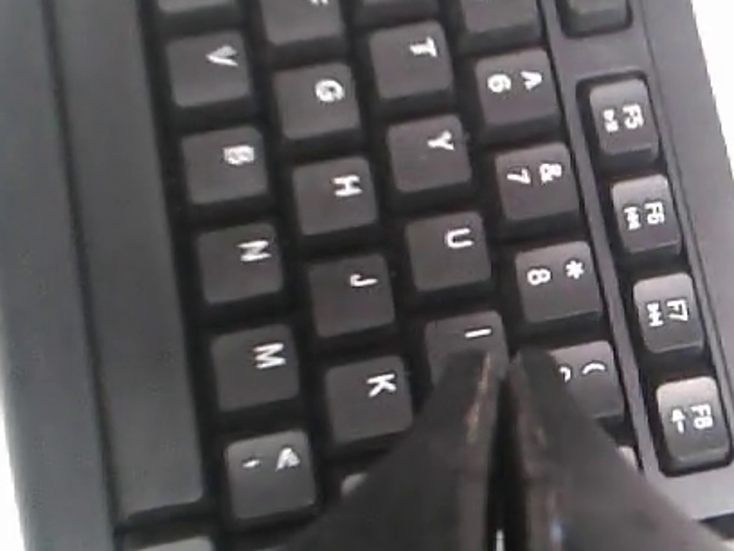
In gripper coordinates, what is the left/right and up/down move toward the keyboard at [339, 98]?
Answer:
It's 30 millimetres to the left and 35 millimetres up.
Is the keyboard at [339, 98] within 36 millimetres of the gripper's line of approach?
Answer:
nope
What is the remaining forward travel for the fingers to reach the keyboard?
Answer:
67 millimetres along the approach axis.
